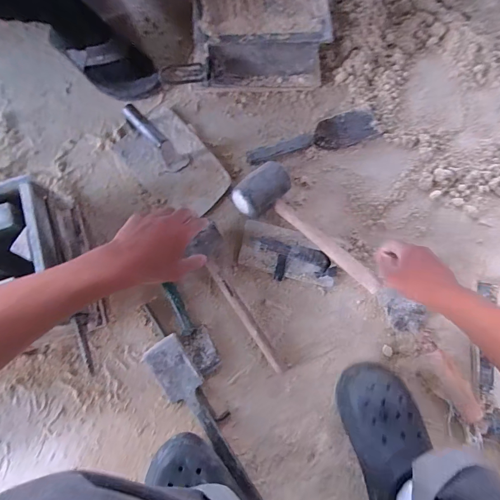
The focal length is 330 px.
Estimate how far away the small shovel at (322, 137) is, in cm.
65.1
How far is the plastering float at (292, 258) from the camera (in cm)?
59.2
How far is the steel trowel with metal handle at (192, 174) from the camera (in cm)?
62.6
